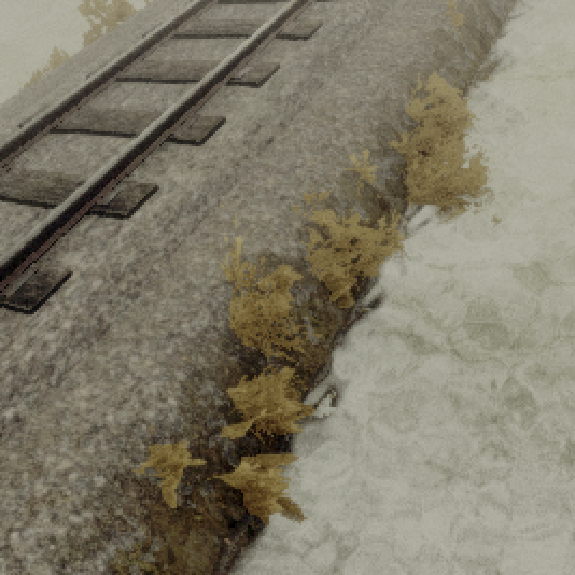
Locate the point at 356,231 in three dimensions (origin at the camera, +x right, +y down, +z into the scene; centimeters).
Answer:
(49, -42, 567)

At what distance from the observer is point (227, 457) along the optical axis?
4.57 m

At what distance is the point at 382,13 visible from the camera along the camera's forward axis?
9.98m

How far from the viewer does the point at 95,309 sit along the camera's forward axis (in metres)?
5.26

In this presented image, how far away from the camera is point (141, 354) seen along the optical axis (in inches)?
194

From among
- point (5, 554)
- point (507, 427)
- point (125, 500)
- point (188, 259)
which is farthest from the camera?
point (188, 259)

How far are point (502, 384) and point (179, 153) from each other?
3.72 meters

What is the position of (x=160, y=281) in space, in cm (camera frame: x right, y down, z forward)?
(-107, -4, 563)

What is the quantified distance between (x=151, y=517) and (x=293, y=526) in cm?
104

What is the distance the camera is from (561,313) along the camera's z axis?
6.34m

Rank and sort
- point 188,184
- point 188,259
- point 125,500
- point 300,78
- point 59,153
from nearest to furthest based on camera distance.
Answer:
point 125,500 → point 188,259 → point 188,184 → point 59,153 → point 300,78

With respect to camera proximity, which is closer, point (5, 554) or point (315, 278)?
point (5, 554)

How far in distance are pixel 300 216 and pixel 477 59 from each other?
4.69 meters

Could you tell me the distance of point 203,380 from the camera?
482 centimetres

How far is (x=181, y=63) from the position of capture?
889 centimetres

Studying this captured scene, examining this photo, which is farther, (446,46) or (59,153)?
(446,46)

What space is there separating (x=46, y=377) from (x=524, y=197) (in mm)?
5447

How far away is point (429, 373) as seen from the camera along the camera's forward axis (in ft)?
19.0

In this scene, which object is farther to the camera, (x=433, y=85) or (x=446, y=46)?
(x=446, y=46)

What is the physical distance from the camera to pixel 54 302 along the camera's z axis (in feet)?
17.2

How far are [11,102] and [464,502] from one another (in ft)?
25.2

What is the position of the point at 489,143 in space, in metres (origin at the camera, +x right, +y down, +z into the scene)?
(2.23, -1.62, 8.77)

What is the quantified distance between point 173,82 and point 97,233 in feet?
10.7
